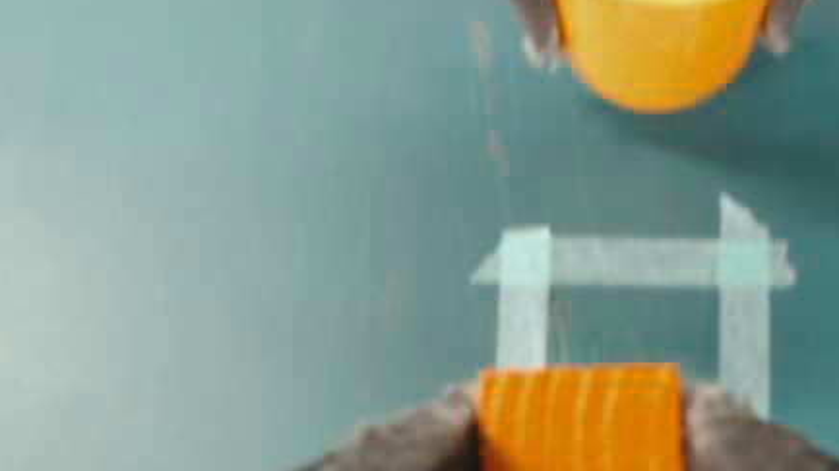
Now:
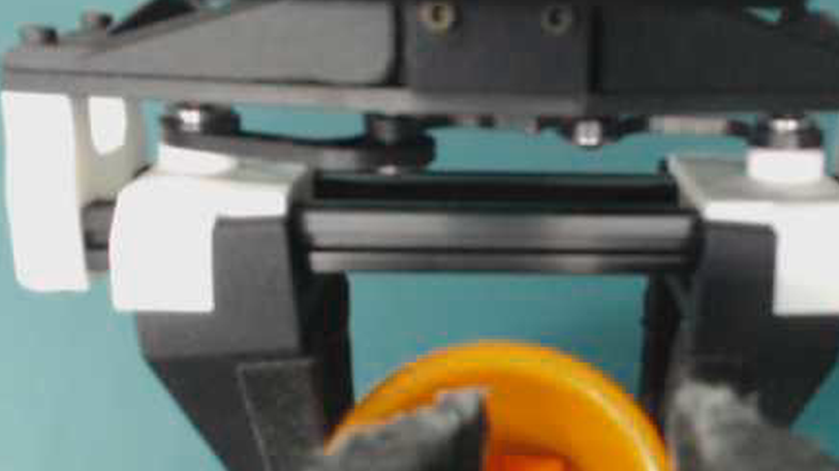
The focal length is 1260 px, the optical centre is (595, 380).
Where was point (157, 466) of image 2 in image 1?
[253, 80]
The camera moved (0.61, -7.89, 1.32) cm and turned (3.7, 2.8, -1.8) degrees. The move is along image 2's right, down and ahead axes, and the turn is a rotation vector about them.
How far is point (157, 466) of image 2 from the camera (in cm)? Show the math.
Match in image 1: (253, 80)
Lens distortion: small
Corrected for the turn = (253, 80) rotated by (-3.7, -2.8, 1.8) degrees = (199, 150)
Disparity in y = 150 - 466 = -316 px
Pixels from centre = 150 - 380 = -230 px
Depth = (focal length * move down - pixels from centre * move ahead) / disparity = (1260 * (-7.89) - (-230) * 1.32) / (-316) = (-9941.4 - (-303.6)) / (-316) = -9637.8 / (-316) = 30.5 cm
